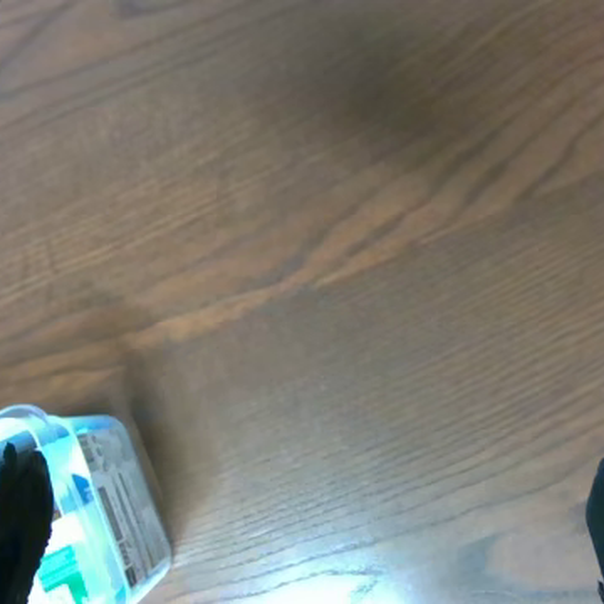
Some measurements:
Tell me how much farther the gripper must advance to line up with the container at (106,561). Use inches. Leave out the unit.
5.1
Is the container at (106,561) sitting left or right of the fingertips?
left
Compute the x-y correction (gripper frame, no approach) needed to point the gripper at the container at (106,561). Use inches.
4.5 left and 6.8 down
